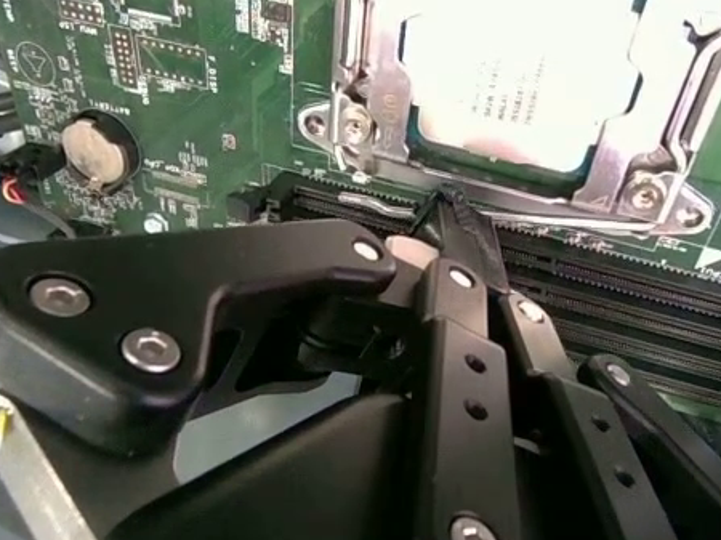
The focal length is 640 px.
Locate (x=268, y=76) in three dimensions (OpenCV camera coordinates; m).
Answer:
(-0.023, -0.049, 0.163)

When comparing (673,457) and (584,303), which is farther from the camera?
(584,303)

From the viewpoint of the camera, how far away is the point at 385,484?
0.249ft

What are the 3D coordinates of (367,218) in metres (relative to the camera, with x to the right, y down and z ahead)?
(0.002, -0.014, 0.173)

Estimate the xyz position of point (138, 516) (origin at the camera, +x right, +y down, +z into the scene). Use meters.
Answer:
(-0.021, 0.024, 0.062)

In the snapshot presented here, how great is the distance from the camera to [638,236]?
150mm

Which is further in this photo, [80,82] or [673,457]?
[80,82]

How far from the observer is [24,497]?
0.244 feet

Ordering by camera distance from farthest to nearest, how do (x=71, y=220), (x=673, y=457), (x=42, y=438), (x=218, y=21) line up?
1. (x=71, y=220)
2. (x=218, y=21)
3. (x=673, y=457)
4. (x=42, y=438)

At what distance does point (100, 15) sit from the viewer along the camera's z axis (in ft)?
0.556

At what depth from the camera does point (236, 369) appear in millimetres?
102

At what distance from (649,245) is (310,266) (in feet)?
0.309

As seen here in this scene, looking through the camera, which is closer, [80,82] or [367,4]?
[367,4]

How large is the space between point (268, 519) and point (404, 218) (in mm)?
113

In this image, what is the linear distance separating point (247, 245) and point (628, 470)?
0.065 meters

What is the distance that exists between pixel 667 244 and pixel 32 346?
0.138m

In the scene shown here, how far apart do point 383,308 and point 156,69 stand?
4.07 inches

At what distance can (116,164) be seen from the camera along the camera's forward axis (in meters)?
0.189

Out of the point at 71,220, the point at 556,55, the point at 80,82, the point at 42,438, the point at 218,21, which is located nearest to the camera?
the point at 42,438

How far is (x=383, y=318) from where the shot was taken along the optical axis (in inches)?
4.46

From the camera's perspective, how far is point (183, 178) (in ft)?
0.630

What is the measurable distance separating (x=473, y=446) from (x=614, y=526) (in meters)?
0.019

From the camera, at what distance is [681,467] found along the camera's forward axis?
10.0 cm
